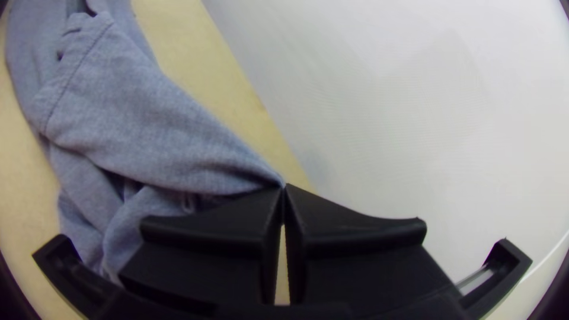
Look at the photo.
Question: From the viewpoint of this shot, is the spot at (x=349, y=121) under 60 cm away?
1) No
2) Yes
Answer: 2) Yes

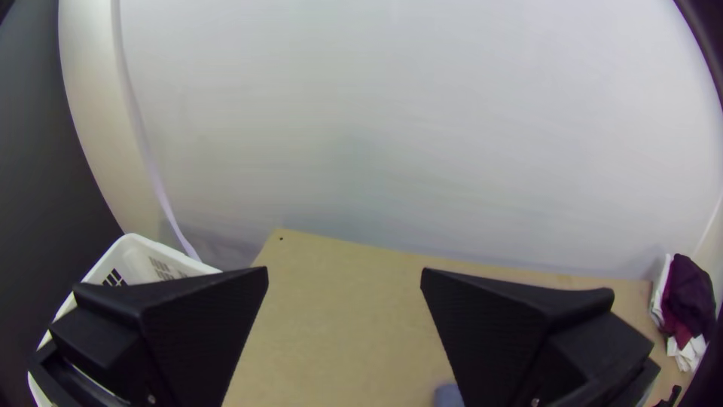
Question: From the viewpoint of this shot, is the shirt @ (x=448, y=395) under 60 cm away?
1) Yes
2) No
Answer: 1) Yes

